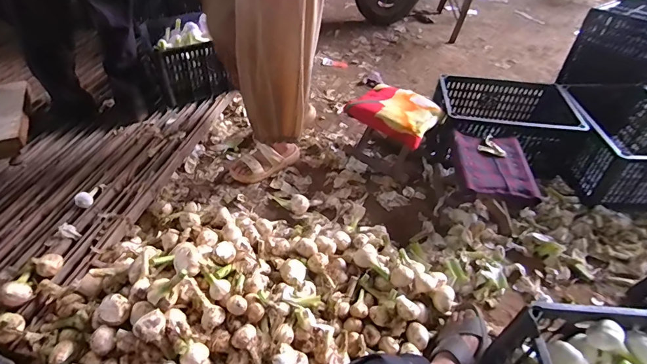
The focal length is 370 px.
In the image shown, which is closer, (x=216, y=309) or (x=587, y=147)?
(x=216, y=309)

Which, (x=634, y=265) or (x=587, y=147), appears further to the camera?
(x=587, y=147)

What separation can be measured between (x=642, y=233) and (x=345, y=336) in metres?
0.989

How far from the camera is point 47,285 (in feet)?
2.724

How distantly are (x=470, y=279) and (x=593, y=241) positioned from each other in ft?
1.455

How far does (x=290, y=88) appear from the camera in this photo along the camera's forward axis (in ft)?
3.371

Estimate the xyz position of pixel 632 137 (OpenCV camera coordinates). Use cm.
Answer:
(117.2, -17.2, 147.8)

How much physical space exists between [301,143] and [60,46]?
865 millimetres

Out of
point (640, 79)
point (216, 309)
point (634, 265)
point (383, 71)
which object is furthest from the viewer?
point (383, 71)

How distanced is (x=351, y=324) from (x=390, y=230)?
366mm

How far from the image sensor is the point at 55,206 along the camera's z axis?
1013 mm

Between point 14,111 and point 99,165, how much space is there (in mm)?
310

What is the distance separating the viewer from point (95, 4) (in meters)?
1.083

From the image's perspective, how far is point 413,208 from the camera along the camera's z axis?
1.270 m

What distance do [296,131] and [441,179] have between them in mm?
552

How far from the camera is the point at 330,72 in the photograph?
6.181ft

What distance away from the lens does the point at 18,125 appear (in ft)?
3.530

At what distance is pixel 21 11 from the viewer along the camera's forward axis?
0.956 metres

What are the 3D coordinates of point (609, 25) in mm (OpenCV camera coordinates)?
(1109, -611, 1500)

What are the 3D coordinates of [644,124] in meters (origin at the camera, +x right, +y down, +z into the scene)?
(1.195, -0.217, 1.453)

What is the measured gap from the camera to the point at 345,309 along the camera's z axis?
930mm

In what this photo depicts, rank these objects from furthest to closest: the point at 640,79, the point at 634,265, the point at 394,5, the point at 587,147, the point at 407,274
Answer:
the point at 394,5, the point at 640,79, the point at 587,147, the point at 634,265, the point at 407,274
